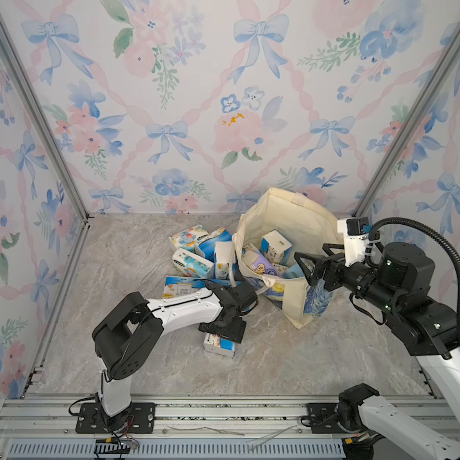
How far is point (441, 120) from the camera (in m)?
0.838
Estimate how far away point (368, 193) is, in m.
1.155
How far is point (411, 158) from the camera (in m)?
0.963
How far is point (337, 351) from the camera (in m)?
0.875
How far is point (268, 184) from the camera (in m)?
1.148
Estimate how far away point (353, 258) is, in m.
0.551
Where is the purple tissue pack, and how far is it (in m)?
(263, 266), 0.819 m
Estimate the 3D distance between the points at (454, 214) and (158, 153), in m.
0.932
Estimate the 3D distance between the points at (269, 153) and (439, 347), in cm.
80.9
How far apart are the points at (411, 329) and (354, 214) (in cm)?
93.3
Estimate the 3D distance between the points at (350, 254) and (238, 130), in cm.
62.2
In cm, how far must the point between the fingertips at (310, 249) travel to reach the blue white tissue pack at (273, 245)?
33.1
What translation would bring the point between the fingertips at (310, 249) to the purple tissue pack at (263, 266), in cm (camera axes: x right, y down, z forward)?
-6.9, 5.0, 17.3
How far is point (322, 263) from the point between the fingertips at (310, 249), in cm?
10.7
